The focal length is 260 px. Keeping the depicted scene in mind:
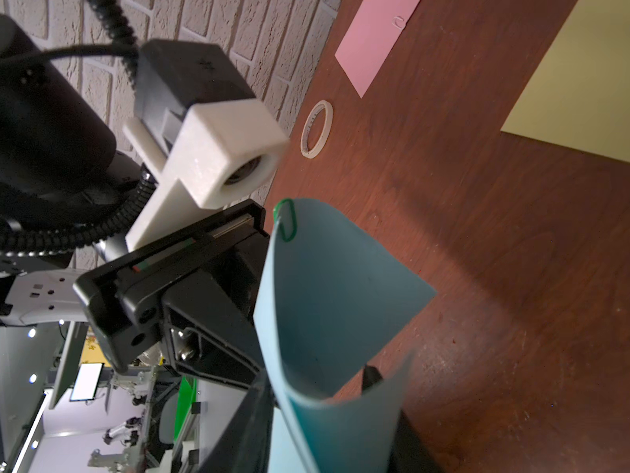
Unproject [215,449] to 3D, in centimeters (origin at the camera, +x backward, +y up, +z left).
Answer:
(-6.4, -4.7, 2.4)

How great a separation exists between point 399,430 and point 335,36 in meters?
0.529

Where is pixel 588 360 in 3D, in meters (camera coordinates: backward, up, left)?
(-0.128, -0.056, -0.134)

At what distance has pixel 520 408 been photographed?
148 mm

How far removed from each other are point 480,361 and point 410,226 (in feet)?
0.361

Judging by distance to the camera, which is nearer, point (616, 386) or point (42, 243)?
point (616, 386)

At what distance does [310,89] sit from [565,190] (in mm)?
460

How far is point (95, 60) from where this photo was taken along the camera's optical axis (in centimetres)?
47.0

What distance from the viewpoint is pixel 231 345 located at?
129 mm

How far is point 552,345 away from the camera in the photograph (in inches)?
5.53

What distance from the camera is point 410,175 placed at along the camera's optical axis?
0.818 feet

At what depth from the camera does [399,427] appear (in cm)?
6.7

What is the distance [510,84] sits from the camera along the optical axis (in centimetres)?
18.3

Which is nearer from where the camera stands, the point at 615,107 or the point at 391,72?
the point at 615,107

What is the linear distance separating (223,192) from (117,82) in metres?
0.570

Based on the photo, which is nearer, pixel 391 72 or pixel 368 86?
pixel 391 72

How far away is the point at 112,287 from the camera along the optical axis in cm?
14.5

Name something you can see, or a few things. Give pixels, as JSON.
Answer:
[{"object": "curled sheet", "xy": [336, 295]}, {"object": "green paperclip", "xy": [286, 220]}]
